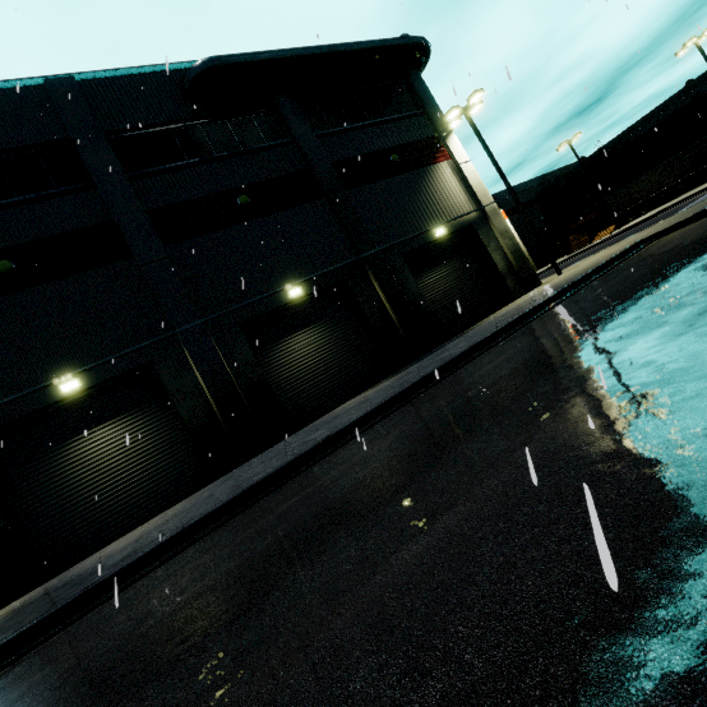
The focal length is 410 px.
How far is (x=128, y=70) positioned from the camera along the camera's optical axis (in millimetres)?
14838

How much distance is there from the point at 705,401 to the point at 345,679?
311 cm

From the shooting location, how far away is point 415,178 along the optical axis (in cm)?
1966

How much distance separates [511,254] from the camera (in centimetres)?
2077

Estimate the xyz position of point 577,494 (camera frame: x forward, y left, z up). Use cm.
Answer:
(282, -149, -94)

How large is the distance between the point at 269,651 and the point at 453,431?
3.51 meters

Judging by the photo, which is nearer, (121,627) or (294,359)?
(121,627)

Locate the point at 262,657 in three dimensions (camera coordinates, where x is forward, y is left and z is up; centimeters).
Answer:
(287, 64, -211)

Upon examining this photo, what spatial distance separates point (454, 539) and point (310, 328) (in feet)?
43.7

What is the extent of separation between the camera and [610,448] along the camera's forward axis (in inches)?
124

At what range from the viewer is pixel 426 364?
1321 centimetres

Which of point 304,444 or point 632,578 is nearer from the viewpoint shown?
point 632,578

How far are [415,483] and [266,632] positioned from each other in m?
2.06

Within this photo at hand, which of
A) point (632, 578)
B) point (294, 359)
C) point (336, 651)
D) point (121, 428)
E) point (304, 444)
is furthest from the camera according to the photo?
point (294, 359)

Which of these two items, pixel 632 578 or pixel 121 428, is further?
pixel 121 428

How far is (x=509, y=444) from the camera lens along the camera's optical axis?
166 inches

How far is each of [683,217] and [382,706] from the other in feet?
64.0

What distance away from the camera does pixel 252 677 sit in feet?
8.94

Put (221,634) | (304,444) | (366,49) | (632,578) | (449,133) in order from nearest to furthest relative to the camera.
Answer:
(632,578) → (221,634) → (304,444) → (366,49) → (449,133)

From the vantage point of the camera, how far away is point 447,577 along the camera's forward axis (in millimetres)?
2678

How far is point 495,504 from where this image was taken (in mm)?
3235

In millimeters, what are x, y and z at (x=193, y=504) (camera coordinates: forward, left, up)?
(10174, 4021, -3772)

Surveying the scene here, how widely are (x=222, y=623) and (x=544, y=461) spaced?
3171 millimetres
